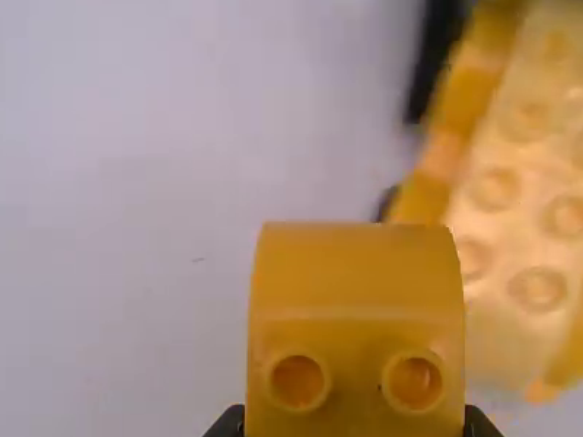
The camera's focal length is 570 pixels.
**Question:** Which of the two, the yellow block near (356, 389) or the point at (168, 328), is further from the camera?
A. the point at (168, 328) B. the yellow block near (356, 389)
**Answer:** A.

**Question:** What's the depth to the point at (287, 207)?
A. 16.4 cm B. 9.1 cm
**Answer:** A.

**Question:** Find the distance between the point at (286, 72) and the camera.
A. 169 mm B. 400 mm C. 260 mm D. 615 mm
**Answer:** A.

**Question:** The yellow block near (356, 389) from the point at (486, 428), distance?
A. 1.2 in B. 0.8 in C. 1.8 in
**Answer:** B.

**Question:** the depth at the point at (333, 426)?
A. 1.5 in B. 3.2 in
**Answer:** B.

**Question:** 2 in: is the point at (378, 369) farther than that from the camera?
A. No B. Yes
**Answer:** B.

